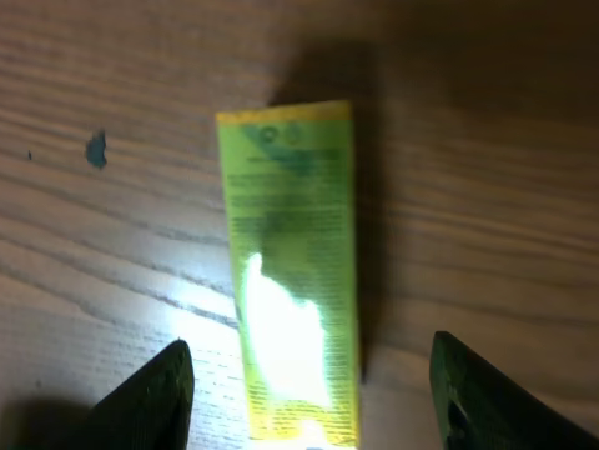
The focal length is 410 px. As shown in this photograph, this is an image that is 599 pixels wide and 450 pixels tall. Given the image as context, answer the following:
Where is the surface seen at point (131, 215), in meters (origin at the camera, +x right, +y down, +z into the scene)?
(-0.076, -0.004, 0.183)

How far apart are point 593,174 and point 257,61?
14.6 cm

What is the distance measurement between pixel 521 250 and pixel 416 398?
85 mm

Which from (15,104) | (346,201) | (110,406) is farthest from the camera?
(15,104)

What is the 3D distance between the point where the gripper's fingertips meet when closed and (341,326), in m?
0.037

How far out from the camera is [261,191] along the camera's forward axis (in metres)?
0.121

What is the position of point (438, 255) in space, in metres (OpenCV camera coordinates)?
(0.061, 0.013, 0.178)

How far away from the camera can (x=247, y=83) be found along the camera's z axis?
6.57 inches

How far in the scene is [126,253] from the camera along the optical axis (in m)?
0.188

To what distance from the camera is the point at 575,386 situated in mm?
188

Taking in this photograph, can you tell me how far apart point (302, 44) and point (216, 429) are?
18.8cm

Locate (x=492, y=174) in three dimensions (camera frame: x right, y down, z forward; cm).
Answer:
(8.1, -2.1, 16.8)

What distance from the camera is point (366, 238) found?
178mm

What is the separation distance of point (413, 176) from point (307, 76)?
6.1 cm

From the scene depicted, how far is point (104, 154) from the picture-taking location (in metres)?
0.178

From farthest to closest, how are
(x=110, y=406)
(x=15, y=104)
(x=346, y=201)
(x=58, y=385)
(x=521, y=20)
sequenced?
(x=58, y=385), (x=15, y=104), (x=521, y=20), (x=346, y=201), (x=110, y=406)

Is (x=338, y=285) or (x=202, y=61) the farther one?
(x=202, y=61)

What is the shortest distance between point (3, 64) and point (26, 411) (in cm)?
17.2

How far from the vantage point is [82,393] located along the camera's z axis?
208mm

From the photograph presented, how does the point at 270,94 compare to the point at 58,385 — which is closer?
the point at 270,94

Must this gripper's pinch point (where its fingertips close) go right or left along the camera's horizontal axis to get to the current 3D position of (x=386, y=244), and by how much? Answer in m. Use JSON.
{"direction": "right", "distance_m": 0.038}

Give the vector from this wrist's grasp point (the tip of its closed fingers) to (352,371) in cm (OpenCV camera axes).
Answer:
(1.7, 1.4, 3.9)

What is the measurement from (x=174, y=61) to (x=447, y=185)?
125 millimetres

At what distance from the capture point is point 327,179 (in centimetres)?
11.8

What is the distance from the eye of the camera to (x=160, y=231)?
0.185m

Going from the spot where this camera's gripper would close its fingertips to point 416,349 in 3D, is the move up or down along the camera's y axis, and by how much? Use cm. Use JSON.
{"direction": "down", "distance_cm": 2.4}

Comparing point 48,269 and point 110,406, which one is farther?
point 48,269
